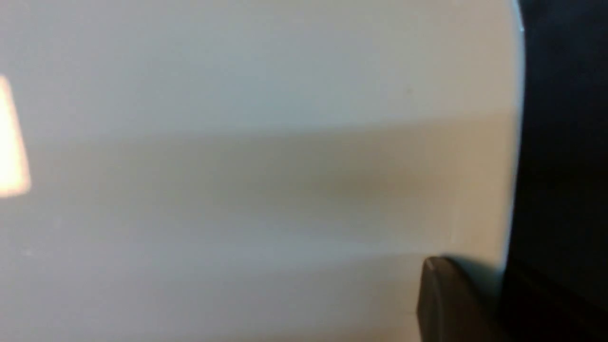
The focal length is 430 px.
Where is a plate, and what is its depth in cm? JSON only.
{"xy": [237, 166], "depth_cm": 12.0}
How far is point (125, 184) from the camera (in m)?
0.123
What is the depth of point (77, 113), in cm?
12.0
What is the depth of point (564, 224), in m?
0.122
